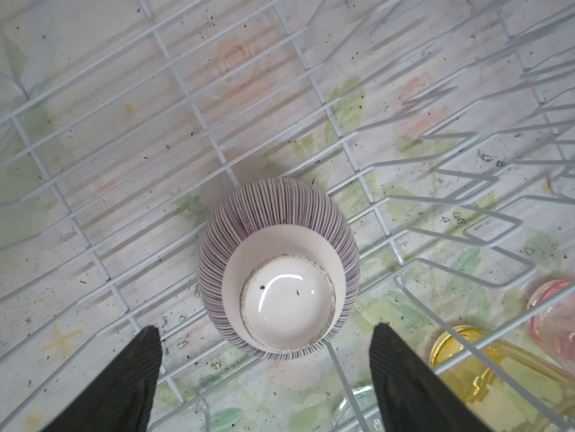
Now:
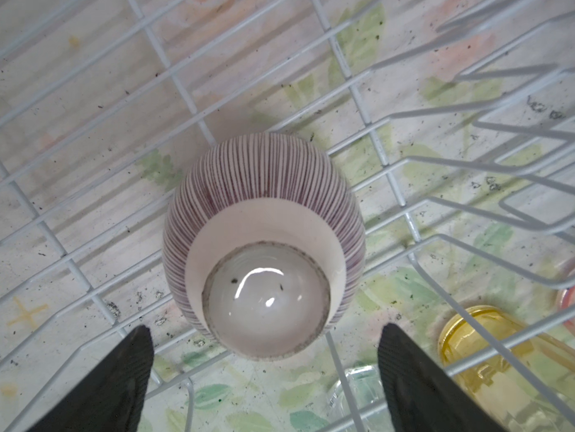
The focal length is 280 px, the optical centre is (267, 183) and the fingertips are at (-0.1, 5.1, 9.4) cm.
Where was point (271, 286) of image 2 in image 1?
[289, 292]
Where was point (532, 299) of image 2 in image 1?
[504, 319]
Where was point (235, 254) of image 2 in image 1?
[265, 264]
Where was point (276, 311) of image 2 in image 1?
[293, 312]
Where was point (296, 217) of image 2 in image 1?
[307, 237]
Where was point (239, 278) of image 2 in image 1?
[266, 284]
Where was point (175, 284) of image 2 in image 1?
[211, 295]
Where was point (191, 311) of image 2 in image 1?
[224, 317]
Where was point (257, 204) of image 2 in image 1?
[278, 228]
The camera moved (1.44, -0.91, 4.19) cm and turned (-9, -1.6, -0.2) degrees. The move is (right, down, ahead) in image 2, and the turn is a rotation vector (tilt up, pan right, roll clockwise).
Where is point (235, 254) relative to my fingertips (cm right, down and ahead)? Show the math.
Match in image 1: (265, 264)
Lens distortion: small
With the camera's turn undone = (265, 264) rotated by (9, 1.6, 0.2) degrees = (273, 218)
Shift in x = 273 - 235 = 38 px
Pixels from centre = 273 - 267 = 6 px
Depth = (focal length * move right - pixels from centre * move ahead) / shift = (280 * 1.44 - 6 * 4.19) / 38 = (403.2 - 25.14) / 38 = 378.06 / 38 = 9.9 cm
Right of the camera = (x - centre x) * depth / focal length = (235 - 267) * 9.9 / 280 = -1.1 cm
Down from the camera = (y - centre y) * depth / focal length = (254 - 183) * 9.9 / 280 = 2.5 cm
From the fingertips = (right, down, depth) - fingertips = (-1.1, 2.5, 9.9) - (-0.1, 5.1, 9.4) = (-1.0, -2.6, 0.5) cm
Would the fingertips close on that exact spot? no
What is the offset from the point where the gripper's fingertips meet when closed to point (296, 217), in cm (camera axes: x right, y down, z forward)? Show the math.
Match in image 1: (307, 237)
Lens distortion: small, but non-square pixels can throw off triangulation
Depth: about 11.2 cm
Right of the camera = (x - centre x) * depth / focal length = (296 - 267) * 11.2 / 280 = 1.2 cm
Down from the camera = (y - centre y) * depth / focal length = (217 - 183) * 11.2 / 280 = 1.4 cm
From the fingertips = (right, down, depth) - fingertips = (1.2, 1.4, 11.2) - (-0.1, 5.1, 9.4) = (1.3, -3.7, 1.8) cm
Would the fingertips close on that exact spot? no
